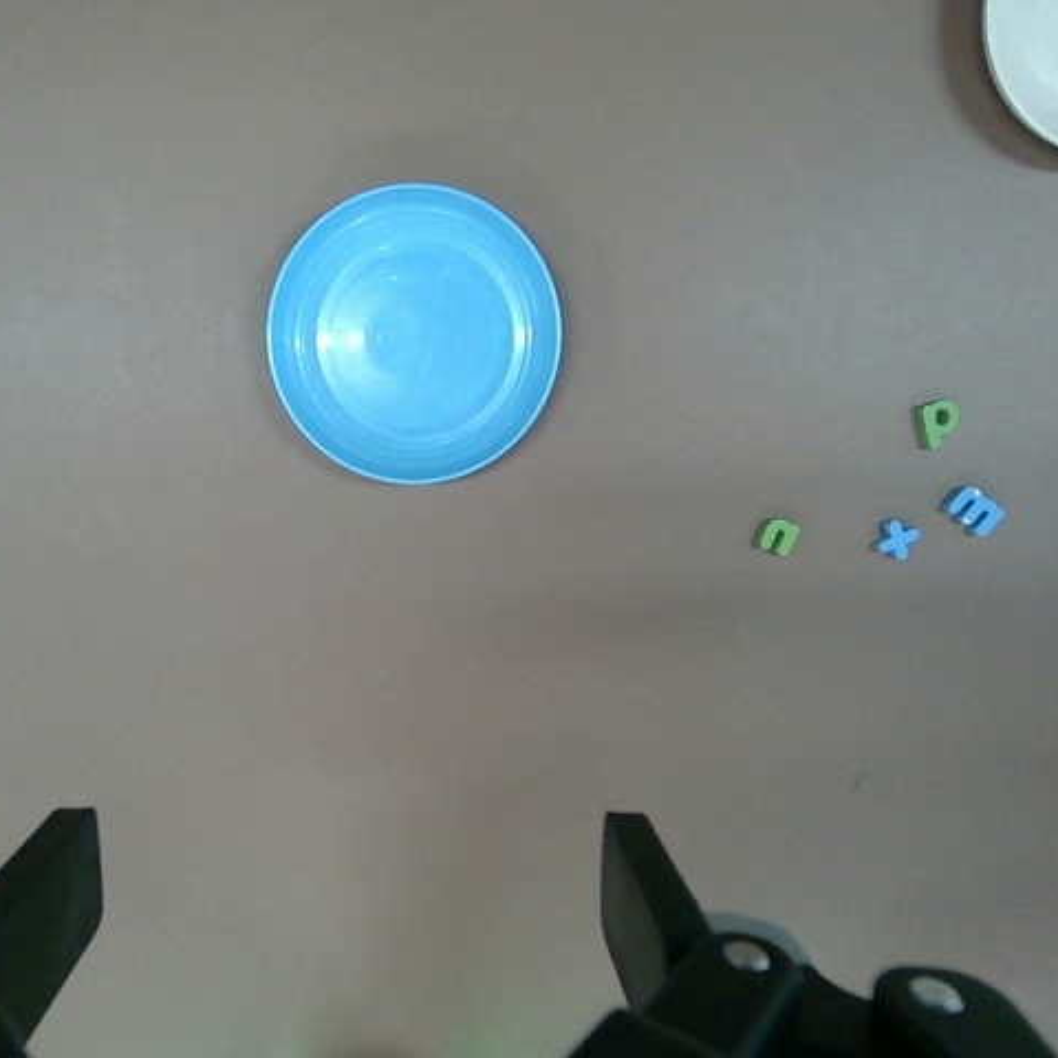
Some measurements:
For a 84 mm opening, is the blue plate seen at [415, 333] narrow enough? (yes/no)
no
